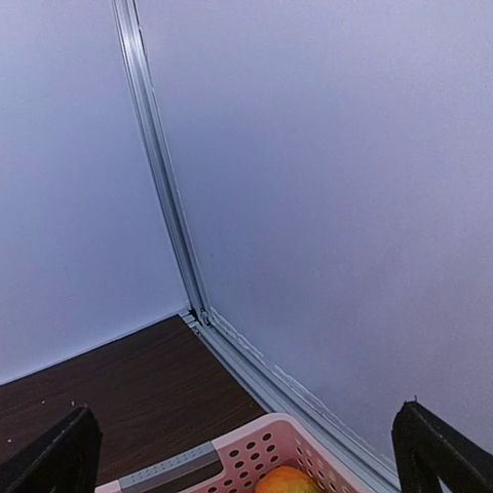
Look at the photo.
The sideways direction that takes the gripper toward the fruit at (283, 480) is right.
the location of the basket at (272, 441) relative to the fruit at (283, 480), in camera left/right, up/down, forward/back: 7 mm left, 18 mm up and 31 mm forward
